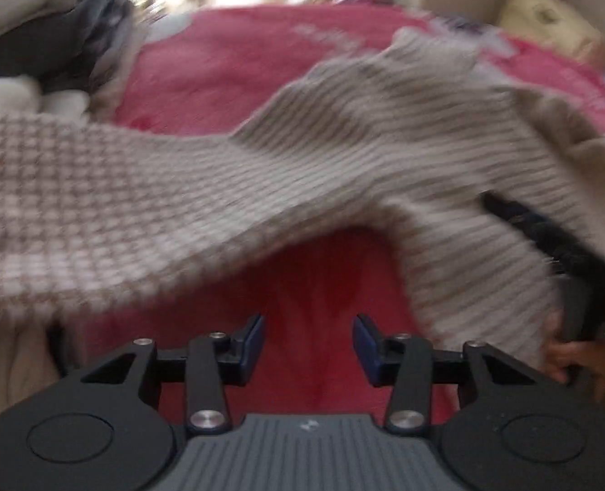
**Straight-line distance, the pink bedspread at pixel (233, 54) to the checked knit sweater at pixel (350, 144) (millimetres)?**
Somewhere around 236 mm.

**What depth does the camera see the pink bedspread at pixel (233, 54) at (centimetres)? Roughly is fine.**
Estimated at 39 cm.

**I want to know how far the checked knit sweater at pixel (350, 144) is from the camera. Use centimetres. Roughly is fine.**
29 cm, roughly.

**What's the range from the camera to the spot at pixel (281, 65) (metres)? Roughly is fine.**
The depth is 0.39 m.

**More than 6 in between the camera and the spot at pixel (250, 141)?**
yes

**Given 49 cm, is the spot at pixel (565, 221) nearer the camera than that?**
yes

